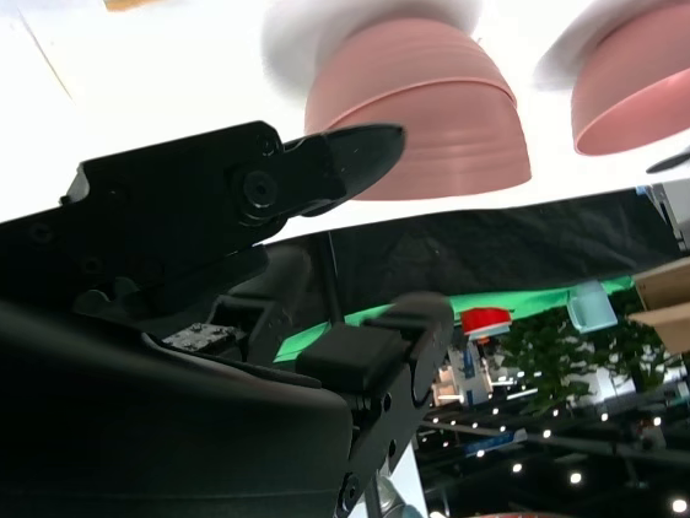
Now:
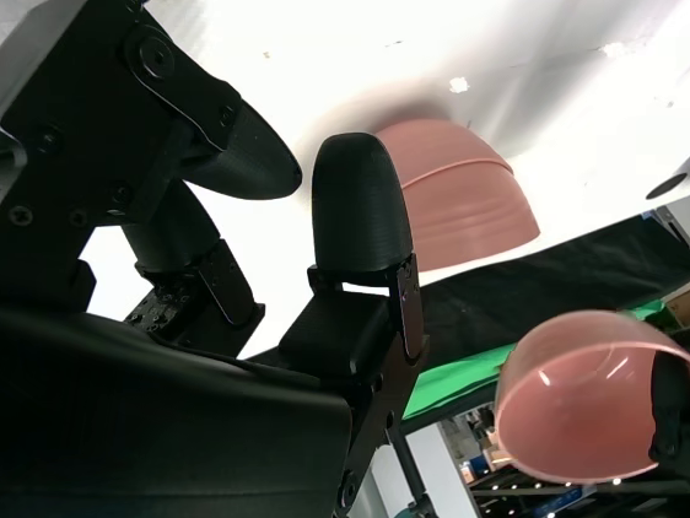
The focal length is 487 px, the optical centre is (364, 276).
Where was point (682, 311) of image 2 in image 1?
[648, 292]
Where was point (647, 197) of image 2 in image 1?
[648, 170]
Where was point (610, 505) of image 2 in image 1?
[536, 453]
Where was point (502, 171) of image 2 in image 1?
[505, 99]
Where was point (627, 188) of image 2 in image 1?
[634, 155]
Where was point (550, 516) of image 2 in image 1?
[480, 453]
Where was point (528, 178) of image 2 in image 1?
[531, 123]
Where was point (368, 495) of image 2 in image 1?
hidden
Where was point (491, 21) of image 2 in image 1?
out of view
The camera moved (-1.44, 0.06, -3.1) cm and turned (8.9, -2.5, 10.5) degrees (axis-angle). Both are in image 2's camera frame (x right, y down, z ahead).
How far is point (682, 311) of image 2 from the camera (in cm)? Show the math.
In image 1: (648, 292)
Lens distortion: small
Corrected for the turn = (648, 292) rotated by (-8.9, 2.5, -10.5) degrees = (685, 313)
Parallax in x = 685 − 682 = 3 px, too small to triangulate
Depth ≈ 188.5 cm
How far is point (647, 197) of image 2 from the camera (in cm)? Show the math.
In image 1: (648, 170)
Lens distortion: small
Corrected for the turn = (648, 170) rotated by (-8.9, 2.5, -10.5) degrees = (651, 194)
Parallax in x = 651 − 647 = 4 px, too small to triangulate
Depth ≈ 70.5 cm
